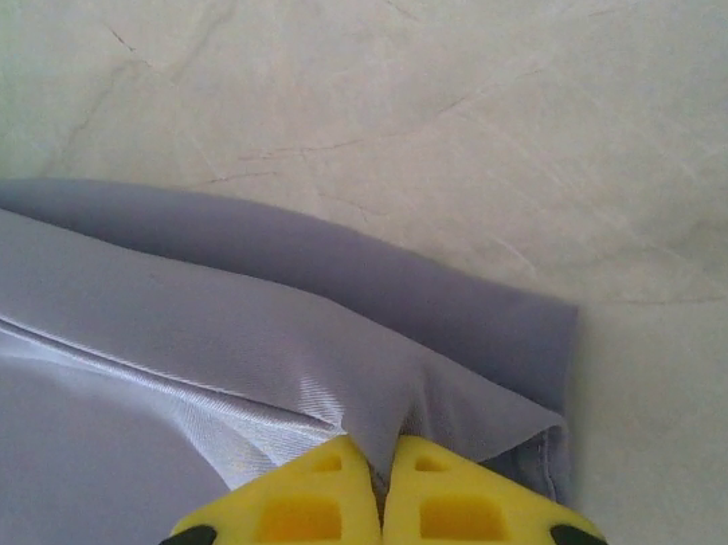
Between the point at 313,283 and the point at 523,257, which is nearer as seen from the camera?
the point at 523,257

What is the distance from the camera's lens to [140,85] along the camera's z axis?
22.8cm

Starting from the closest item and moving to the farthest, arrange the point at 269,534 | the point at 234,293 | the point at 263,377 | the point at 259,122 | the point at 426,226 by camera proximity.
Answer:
the point at 269,534 → the point at 263,377 → the point at 234,293 → the point at 426,226 → the point at 259,122

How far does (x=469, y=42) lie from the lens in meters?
0.153

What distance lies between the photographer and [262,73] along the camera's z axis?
19.3cm

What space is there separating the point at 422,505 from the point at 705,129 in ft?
0.371

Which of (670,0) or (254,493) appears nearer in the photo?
(254,493)

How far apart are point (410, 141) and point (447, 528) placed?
0.119 m

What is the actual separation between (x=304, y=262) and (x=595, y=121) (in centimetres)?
10.0

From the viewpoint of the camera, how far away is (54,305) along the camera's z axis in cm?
15.0

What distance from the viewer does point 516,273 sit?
15.0 centimetres

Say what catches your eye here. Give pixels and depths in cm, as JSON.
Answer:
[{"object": "table", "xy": [554, 108], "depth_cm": 14.2}, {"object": "skirt", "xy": [151, 349], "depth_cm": 13.3}]

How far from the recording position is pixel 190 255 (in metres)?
0.204

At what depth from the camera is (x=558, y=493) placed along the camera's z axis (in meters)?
0.144

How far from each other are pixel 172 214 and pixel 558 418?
0.161 meters

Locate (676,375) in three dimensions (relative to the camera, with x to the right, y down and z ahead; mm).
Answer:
(78, 26, 130)

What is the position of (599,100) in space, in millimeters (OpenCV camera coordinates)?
(61, -45, 136)

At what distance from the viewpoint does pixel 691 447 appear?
0.425ft
